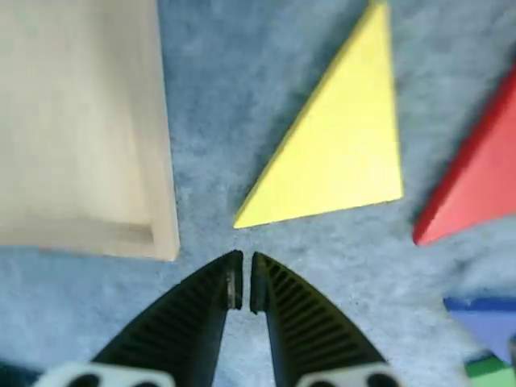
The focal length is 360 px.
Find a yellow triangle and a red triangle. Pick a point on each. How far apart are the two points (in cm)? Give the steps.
Yellow triangle: pixel (335, 161), depth ≈ 13.1 cm
Red triangle: pixel (476, 193), depth ≈ 13.5 cm
Offset across the image ≈ 5.3 cm
Depth offset = 13.5 − 13.1 = 0.4 cm
Distance = √(offset across the image² + depth offset²) = √(5.3² + 0.4²) = 5.3 cm
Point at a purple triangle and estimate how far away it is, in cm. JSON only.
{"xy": [489, 318], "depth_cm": 17.5}
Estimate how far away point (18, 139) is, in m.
0.144
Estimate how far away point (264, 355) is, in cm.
22.5
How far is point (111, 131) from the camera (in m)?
0.139
